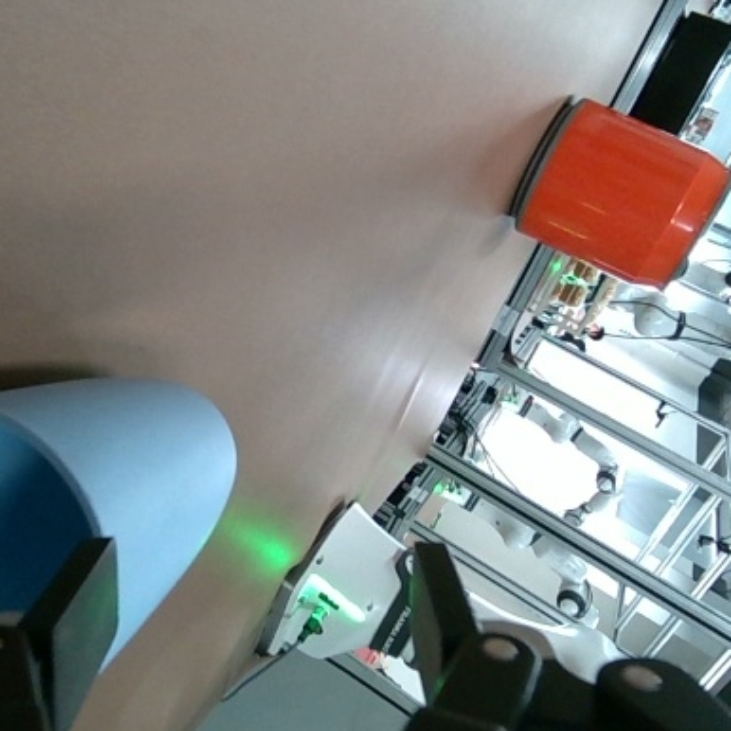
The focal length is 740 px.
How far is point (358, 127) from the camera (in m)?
0.357
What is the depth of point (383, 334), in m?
0.634
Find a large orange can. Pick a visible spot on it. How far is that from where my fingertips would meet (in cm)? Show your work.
Where the fingertips would meet: at (264, 600), depth ≈ 16.4 cm
Large orange can: at (618, 196), depth ≈ 82.8 cm
Ahead = object depth - fingertip depth = 82.8 - 16.4 = 66.4 cm
Right of the fingertips ≈ 35.9 cm
Down from the fingertips ≈ -20.6 cm
Distance = √(ahead² + right² + down²) = √(66.4² + 35.9² + (-20.6)²) = 78.2 cm
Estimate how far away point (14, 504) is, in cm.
22.1
